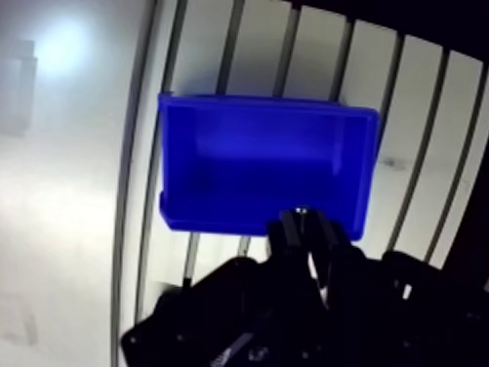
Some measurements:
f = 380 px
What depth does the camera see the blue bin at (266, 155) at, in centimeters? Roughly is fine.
34 cm.
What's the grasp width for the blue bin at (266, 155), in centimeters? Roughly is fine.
10 cm.
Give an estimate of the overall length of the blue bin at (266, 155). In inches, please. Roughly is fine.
7 in.
